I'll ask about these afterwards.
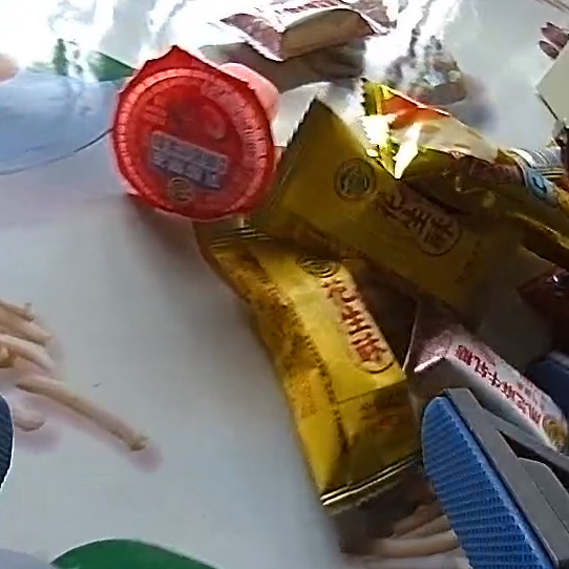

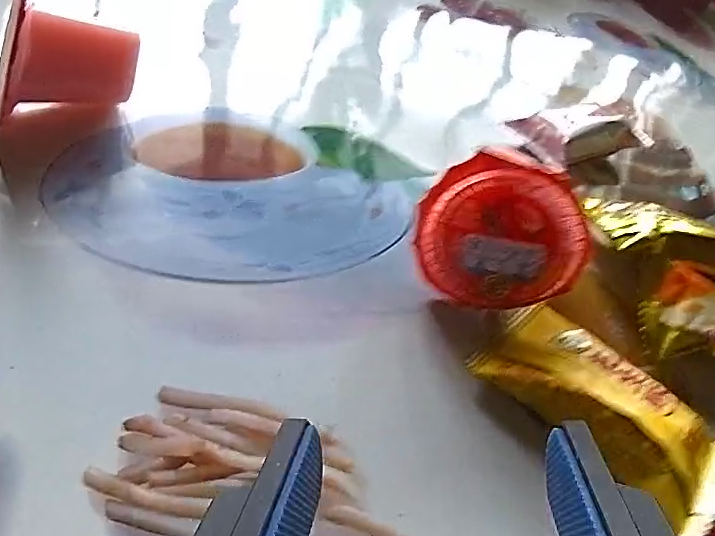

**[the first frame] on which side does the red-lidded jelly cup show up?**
Left

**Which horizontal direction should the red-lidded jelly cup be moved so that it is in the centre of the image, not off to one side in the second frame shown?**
Left

